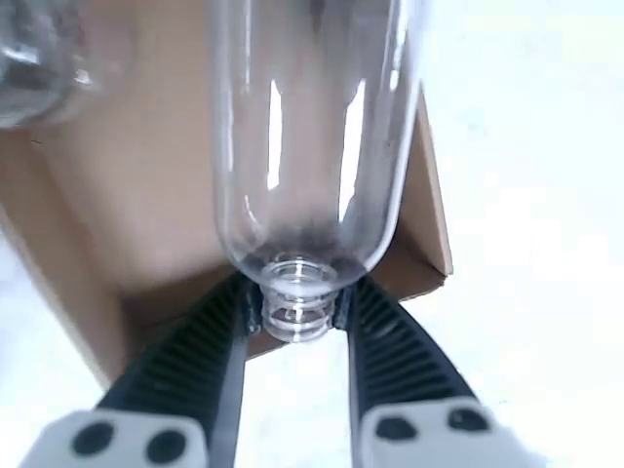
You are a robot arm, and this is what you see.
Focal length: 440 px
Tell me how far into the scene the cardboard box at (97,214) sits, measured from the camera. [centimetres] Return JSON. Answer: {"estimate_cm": 20.1}
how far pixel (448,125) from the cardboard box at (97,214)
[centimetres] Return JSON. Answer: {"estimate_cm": 17.4}
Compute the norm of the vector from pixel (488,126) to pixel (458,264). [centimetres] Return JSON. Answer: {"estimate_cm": 7.6}
